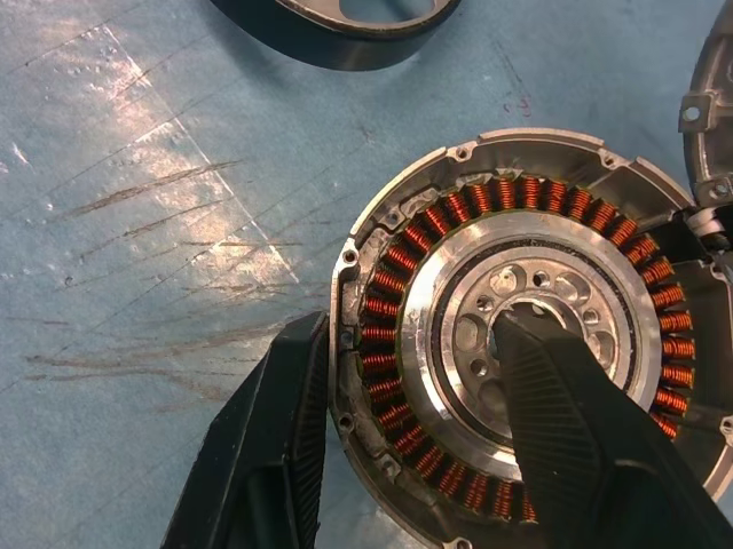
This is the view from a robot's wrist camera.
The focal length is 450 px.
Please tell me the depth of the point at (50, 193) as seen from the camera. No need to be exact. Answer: I'd estimate 12 cm.
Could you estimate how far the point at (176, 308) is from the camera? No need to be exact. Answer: That's 12 cm.
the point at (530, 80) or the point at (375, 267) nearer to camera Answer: Closer: the point at (375, 267)
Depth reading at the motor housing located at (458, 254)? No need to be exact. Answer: About 11 cm.
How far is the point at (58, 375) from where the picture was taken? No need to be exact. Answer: That's 11 cm.
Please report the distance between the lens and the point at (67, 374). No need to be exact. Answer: Close to 11 cm.
